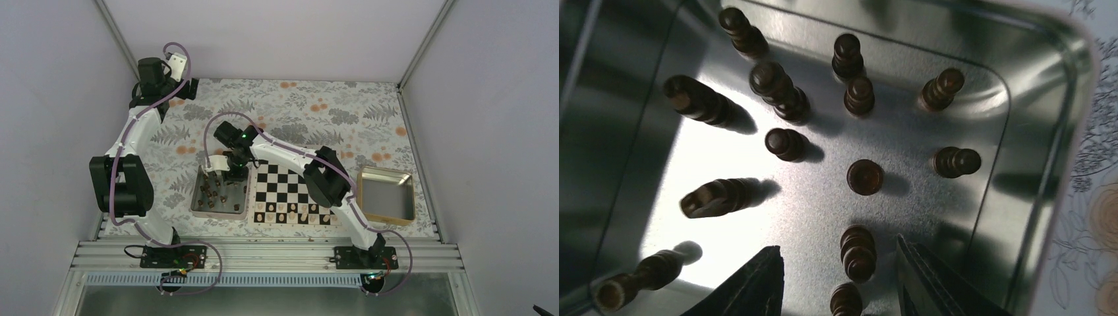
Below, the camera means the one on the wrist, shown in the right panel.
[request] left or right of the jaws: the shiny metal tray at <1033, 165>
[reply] right
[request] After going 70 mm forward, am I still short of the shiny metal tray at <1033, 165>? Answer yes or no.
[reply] no
